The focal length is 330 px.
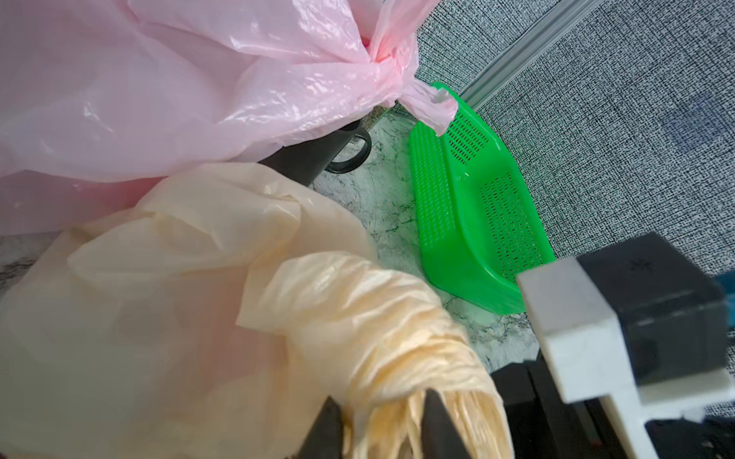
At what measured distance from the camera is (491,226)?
24.62 inches

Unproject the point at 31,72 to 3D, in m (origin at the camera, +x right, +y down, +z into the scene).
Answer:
(-0.154, -0.068, 0.153)

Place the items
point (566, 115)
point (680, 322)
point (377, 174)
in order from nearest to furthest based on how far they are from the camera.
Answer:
point (680, 322)
point (377, 174)
point (566, 115)

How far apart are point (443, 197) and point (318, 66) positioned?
279 millimetres

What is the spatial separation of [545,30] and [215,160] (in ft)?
2.215

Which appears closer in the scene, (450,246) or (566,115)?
(450,246)

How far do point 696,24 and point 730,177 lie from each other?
0.226m

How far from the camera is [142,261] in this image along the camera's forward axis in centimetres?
12.7

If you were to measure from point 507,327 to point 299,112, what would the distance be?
1.580 ft

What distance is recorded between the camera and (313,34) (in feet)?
0.561

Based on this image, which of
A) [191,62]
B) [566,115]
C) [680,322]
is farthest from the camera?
[566,115]

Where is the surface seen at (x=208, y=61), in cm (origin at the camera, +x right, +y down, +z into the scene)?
(-8.1, -8.1, 16.8)

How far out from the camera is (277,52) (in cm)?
17.1

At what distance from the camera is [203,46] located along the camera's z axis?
0.551 feet

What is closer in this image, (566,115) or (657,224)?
(657,224)

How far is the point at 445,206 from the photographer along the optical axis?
41.4 centimetres

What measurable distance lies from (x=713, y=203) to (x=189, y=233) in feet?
2.263

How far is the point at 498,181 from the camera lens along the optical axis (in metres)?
0.652

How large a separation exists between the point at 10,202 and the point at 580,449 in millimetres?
303

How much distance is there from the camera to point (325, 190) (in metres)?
0.384

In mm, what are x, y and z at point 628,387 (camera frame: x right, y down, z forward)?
(69, 39, 85)

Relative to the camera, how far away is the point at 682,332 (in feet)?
0.238

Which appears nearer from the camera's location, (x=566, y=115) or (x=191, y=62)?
(x=191, y=62)
